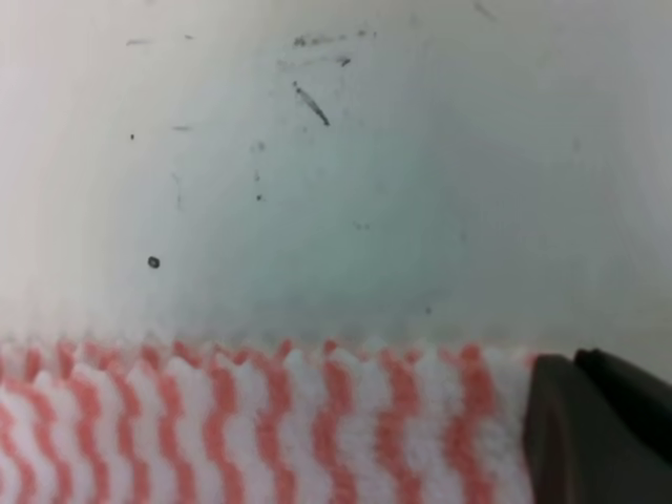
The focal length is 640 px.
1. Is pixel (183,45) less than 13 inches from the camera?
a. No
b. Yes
b
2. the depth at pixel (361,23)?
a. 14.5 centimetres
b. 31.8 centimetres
a
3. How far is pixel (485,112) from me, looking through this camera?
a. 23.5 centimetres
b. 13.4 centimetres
b
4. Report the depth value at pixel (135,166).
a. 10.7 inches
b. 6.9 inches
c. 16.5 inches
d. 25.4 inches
b
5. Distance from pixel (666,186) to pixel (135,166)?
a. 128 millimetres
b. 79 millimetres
a
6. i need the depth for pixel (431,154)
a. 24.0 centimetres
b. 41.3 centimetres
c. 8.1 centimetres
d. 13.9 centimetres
d
